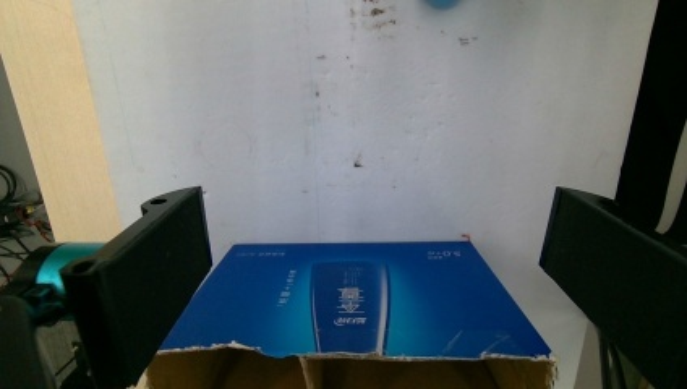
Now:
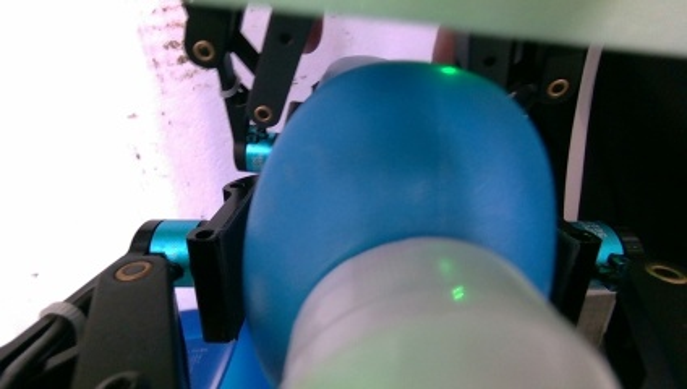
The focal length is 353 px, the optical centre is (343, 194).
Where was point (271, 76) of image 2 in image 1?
moved
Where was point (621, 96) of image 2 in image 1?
out of view
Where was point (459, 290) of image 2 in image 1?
out of view
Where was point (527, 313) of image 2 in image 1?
out of view
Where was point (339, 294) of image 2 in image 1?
out of view
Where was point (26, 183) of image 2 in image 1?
[218, 108]
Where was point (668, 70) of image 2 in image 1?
out of view
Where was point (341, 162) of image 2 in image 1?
out of view
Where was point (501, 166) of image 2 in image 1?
out of view
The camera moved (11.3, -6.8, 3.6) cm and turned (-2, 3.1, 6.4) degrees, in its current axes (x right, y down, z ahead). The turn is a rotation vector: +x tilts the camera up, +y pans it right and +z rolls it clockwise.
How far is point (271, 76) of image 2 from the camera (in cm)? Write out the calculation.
Match in image 1: it moved, so can't triangulate
Estimated depth ≈ 8.9 cm
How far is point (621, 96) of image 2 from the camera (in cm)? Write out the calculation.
Match in image 1: out of view, so can't triangulate
Estimated depth ≈ 32.0 cm
